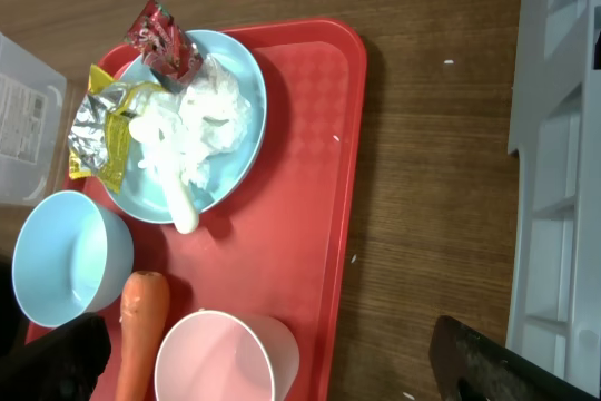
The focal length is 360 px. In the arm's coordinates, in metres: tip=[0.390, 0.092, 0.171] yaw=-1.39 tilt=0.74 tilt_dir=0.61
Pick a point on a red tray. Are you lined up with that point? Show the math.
Red tray: at (258, 263)
Spot straight below the gripper: (355, 301)
Error right in the picture ≈ -0.074 m
Error up in the picture ≈ 0.028 m
Picture right, in the arm's axes = (cos(yaw), sin(yaw)) = (cos(-1.39), sin(-1.39)) = (0.180, -0.984)
Picture up, in the arm's axes = (-sin(yaw), cos(yaw)) = (0.984, 0.180)
Move = error right × picture right + error up × picture up = -0.074 × (0.180, -0.984) + 0.028 × (0.984, 0.180) = (0.014, 0.078) m
Target = tip + move = (0.390, 0.092) + (0.014, 0.078) = (0.404, 0.170) m
Length of the move = √(0.014² + 0.078²) = 0.079 m
Lined up (within 0.02 m)? 0.079 ≥ 0.02, so no
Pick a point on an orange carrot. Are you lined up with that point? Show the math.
Orange carrot: at (147, 293)
Spot straight below the gripper: (355, 301)
Error right in the picture ≈ -0.157 m
Error up in the picture ≈ 0.004 m
Picture right, in the arm's axes = (cos(yaw), sin(yaw)) = (cos(-1.39), sin(-1.39)) = (0.180, -0.984)
Picture up, in the arm's axes = (-sin(yaw), cos(yaw)) = (0.984, 0.180)
Move = error right × picture right + error up × picture up = -0.157 × (0.180, -0.984) + 0.004 × (0.984, 0.180) = (-0.024, 0.155) m
Target = tip + move = (0.390, 0.092) + (-0.024, 0.155) = (0.366, 0.247) m
Length of the move = √((-0.024)² + 0.155²) = 0.157 m
Lined up (within 0.02 m)? 0.157 ≥ 0.02, so no
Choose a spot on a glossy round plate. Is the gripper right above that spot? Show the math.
Glossy round plate: at (139, 199)
Spot straight below the gripper: (355, 301)
Error right in the picture ≈ -0.197 m
Error up in the picture ≈ 0.089 m
Picture right, in the arm's axes = (cos(yaw), sin(yaw)) = (cos(-1.39), sin(-1.39)) = (0.180, -0.984)
Picture up, in the arm's axes = (-sin(yaw), cos(yaw)) = (0.984, 0.180)
Move = error right × picture right + error up × picture up = -0.197 × (0.180, -0.984) + 0.089 × (0.984, 0.180) = (0.052, 0.210) m
Target = tip + move = (0.390, 0.092) + (0.052, 0.210) = (0.442, 0.302) m
Length of the move = √(0.052² + 0.210²) = 0.216 m
Lined up (within 0.02 m)? 0.216 ≥ 0.02, so no
